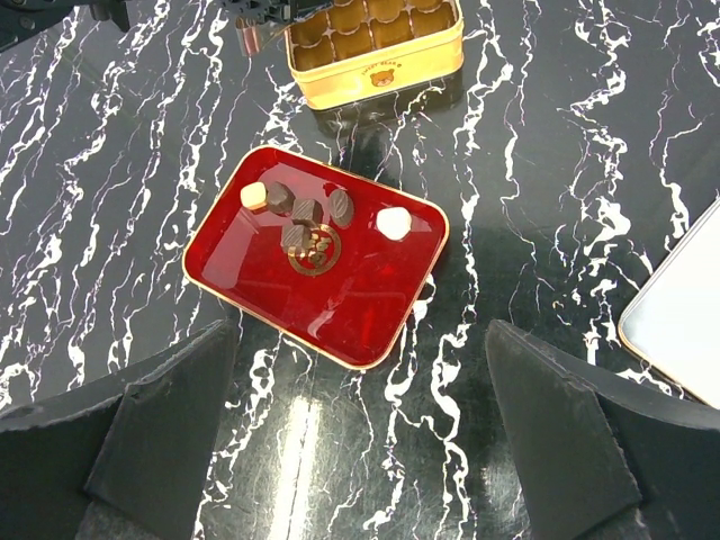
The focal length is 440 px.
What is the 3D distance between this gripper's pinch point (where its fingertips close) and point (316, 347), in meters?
0.246

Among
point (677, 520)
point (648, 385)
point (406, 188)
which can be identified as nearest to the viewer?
point (677, 520)

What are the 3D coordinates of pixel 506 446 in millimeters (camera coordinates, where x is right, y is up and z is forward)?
(113, -136, 349)

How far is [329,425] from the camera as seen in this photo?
0.385 meters

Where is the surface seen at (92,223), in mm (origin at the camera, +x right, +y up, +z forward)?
(-324, 61, 520)

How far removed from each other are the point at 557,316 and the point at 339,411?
8.06 inches

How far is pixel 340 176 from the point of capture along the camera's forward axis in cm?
44.3

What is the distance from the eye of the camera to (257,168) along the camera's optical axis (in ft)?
1.583

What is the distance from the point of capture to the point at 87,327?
1.555ft

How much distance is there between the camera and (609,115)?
0.421m

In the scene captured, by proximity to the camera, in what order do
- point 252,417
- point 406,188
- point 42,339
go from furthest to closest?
point 42,339, point 406,188, point 252,417

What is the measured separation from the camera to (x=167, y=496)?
9.8 centimetres

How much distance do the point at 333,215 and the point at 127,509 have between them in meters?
0.366

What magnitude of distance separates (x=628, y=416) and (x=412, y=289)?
1.097 feet

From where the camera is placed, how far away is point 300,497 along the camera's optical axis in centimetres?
37.1

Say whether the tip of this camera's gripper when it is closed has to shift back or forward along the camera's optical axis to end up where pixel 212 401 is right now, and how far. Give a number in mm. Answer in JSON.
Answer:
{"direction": "back", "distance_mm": 23}

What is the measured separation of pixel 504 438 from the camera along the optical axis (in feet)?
1.153

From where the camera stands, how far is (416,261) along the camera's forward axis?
1.353 feet

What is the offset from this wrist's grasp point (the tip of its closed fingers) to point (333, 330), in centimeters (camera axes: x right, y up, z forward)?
(-2.7, -3.2, 26.0)

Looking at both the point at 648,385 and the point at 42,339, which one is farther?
the point at 42,339

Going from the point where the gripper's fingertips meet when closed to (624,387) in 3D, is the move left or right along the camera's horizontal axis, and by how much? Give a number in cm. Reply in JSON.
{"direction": "right", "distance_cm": 5.3}

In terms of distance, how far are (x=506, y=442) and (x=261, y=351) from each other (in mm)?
232

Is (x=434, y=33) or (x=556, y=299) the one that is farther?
(x=434, y=33)

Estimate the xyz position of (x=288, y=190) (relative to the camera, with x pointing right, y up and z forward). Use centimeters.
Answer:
(-7.9, 8.7, 45.7)

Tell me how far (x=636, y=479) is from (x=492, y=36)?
1.694ft

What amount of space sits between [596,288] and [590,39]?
270mm

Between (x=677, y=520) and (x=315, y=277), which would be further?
(x=315, y=277)
